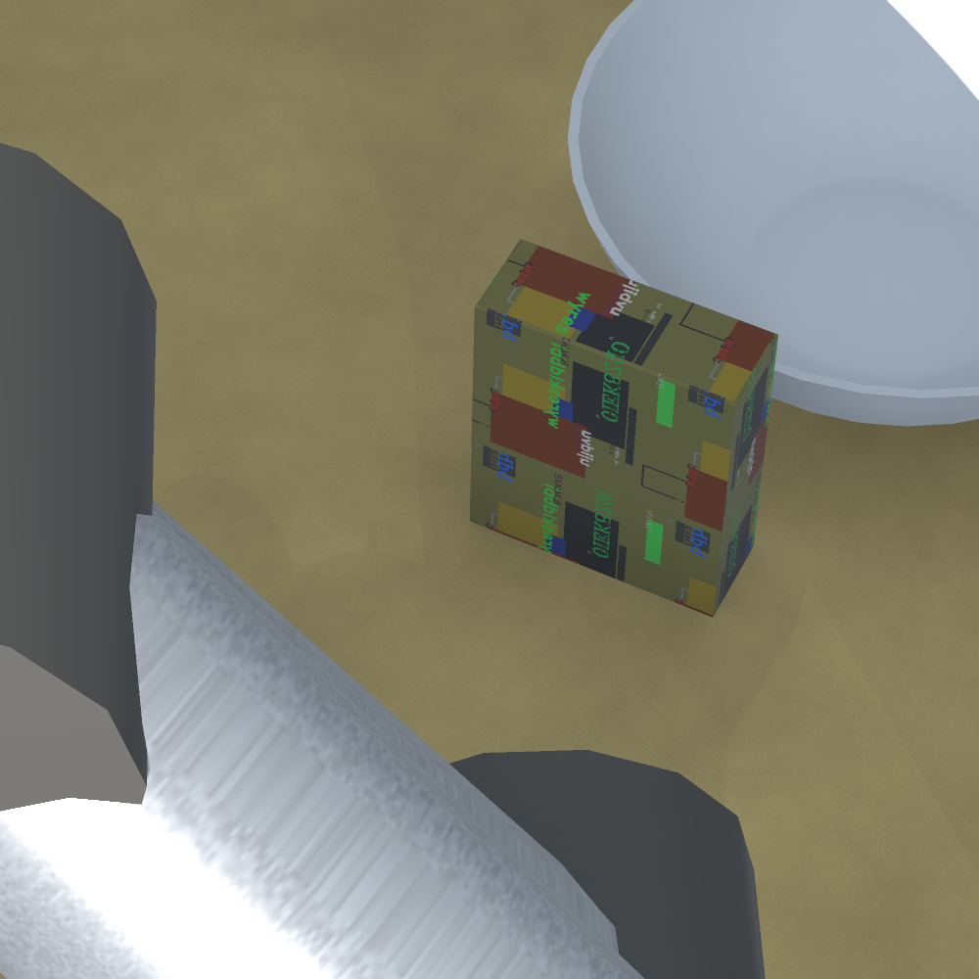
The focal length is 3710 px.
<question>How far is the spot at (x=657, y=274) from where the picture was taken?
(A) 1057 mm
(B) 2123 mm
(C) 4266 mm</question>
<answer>(A)</answer>
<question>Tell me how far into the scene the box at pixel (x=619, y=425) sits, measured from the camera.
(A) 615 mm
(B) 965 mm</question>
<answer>(B)</answer>
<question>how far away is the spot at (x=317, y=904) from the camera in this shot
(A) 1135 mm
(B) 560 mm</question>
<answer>(B)</answer>
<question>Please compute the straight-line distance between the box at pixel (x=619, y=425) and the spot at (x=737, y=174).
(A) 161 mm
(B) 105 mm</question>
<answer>(A)</answer>
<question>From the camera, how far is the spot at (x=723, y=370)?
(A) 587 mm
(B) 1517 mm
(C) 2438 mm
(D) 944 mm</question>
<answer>(D)</answer>
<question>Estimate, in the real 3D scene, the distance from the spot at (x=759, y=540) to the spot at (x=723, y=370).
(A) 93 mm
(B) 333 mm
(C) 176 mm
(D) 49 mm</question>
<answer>(A)</answer>
